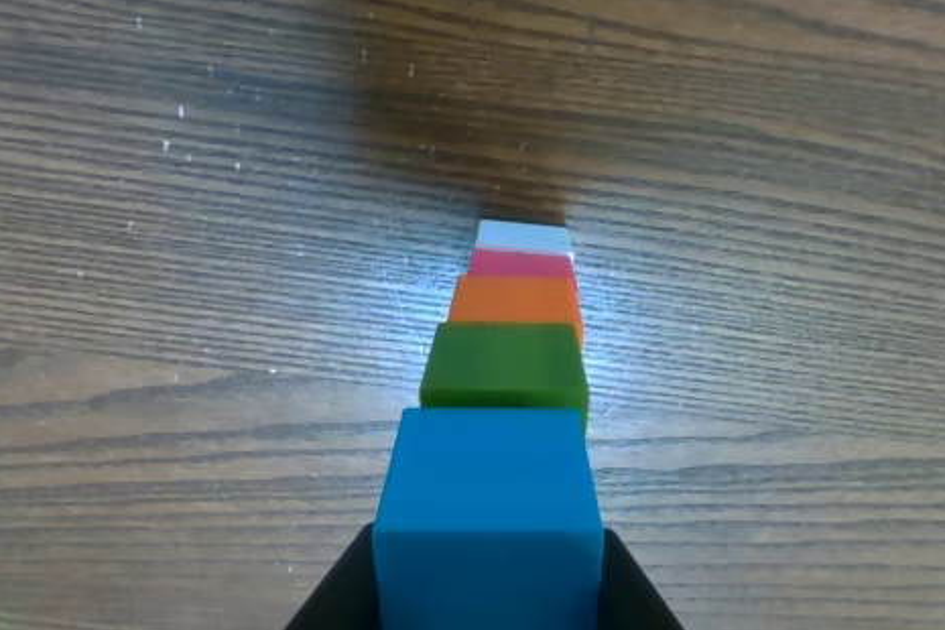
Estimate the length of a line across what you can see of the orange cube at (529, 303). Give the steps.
Physical span ~ 2.6 cm
Edge pixels: (455, 291), (579, 311)
Span in the image = sqrt((579 - 455)**2 + (311 - 291)**2) = 126 px
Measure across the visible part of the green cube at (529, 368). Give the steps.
Physical span ~ 2.5 cm
Edge pixels: (429, 356), (584, 375)
Span in the image = sqrt((584 - 429)**2 + (375 - 356)**2) = 156 px
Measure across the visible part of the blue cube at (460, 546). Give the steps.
Physical span ~ 2.6 cm
Edge pixels: (374, 546), (602, 546)
Span in the image = 602 - 374 = 228 px
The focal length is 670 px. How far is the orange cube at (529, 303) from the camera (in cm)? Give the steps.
Distance from the camera = focal length * physical span / span in the image = 670 * 2.6 / 126 = 13.8 cm
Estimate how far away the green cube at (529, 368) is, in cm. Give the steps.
Distance from the camera = focal length * physical span / span in the image = 670 * 2.5 / 156 = 10.7 cm
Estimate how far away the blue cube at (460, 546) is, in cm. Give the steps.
Distance from the camera = focal length * physical span / span in the image = 670 * 2.6 / 228 = 7.6 cm
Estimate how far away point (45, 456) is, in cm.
23.0
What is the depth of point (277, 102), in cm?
18.2
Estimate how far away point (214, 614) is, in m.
0.26
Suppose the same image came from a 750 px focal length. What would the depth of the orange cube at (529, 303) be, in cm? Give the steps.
Distance from the camera = focal length * physical span / span in the image = 750 * 2.6 / 126 = 15.5 cm
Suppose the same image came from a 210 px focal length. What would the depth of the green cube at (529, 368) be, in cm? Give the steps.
Distance from the camera = focal length * physical span / span in the image = 210 * 2.5 / 156 = 3.4 cm
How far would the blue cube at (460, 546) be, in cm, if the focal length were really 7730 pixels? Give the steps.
Distance from the camera = focal length * physical span / span in the image = 7730 * 2.6 / 228 = 88.1 cm
